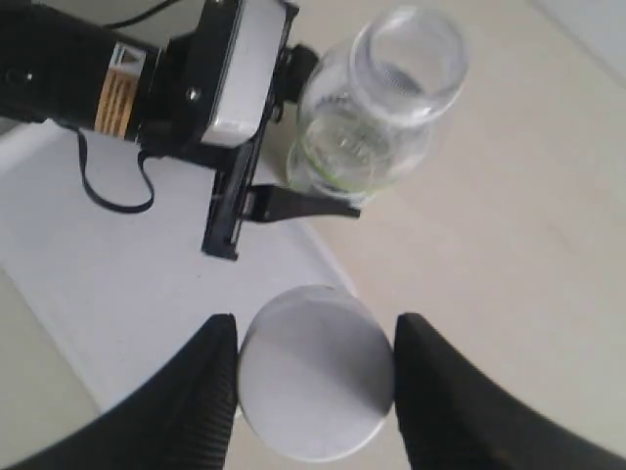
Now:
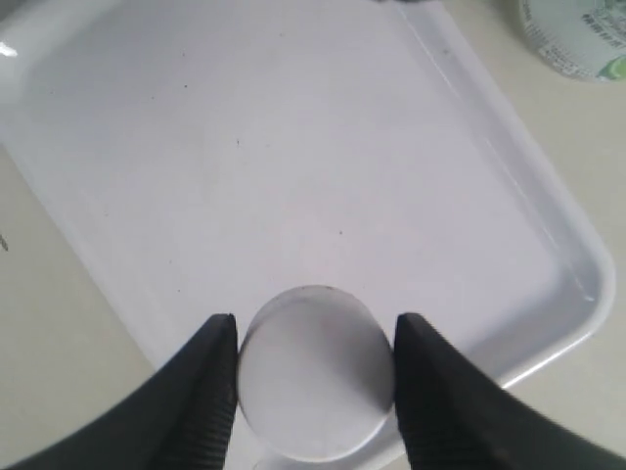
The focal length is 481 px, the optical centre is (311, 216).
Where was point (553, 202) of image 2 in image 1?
[318, 264]
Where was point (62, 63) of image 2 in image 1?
[16, 180]
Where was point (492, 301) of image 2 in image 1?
hidden
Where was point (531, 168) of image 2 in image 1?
[305, 245]
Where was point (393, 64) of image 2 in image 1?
hidden
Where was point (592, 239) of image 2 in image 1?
[341, 286]
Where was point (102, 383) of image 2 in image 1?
[26, 393]
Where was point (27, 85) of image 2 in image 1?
out of view
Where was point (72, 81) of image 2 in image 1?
[22, 192]
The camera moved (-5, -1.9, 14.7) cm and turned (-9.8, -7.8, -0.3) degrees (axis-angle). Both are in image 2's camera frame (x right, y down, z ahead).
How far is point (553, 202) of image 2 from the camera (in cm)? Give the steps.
In image 1: (318, 264)
Lens distortion: small
Corrected for the turn = (318, 264) rotated by (9.8, 7.8, 0.3) degrees = (384, 182)
Parallax in x = 384 - 553 = -169 px
Pixels from centre = 384 - 311 = 73 px
Depth = (focal length × move right - pixels from centre × move ahead) / parallax = (481 × (-5) - 73 × 14.7) / (-169) = (-2405 - 1073.1) / (-169) = -3478.1 / (-169) = 20.6 cm
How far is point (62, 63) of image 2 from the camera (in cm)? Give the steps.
In image 1: (16, 180)
Lens distortion: small
Corrected for the turn = (16, 180) rotated by (9.8, 7.8, 0.3) degrees = (94, 99)
Parallax in y = 99 - 63 = 36 px
Pixels from centre = 99 - 216 = -117 px
Depth = (focal length × move down - pixels from centre × move ahead) / parallax = (481 × (-1.9) - (-117) × 14.7) / 36 = (-913.9 - (-1719.9)) / 36 = 806 / 36 = 22.4 cm
